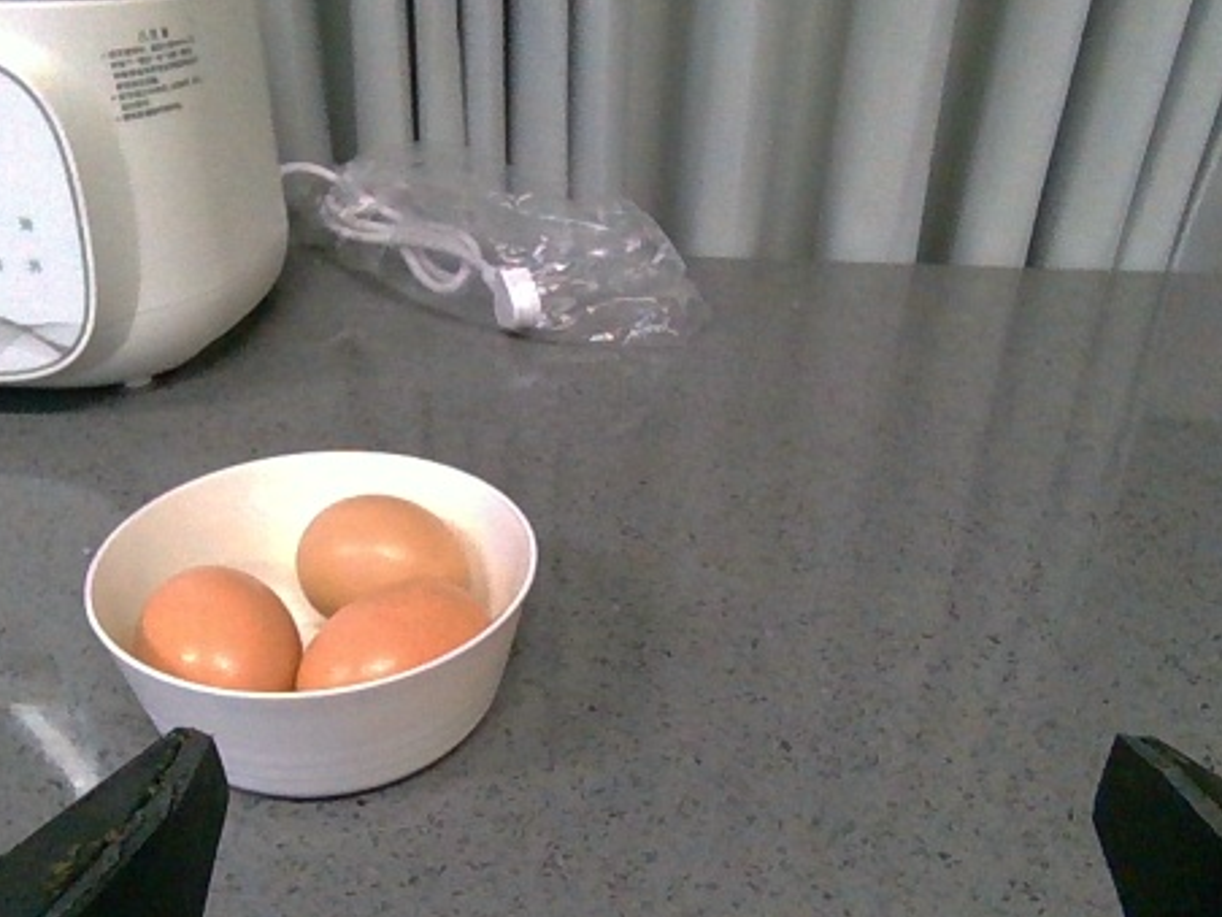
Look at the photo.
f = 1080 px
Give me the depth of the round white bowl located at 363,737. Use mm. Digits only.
257
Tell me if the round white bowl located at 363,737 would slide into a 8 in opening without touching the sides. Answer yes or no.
yes
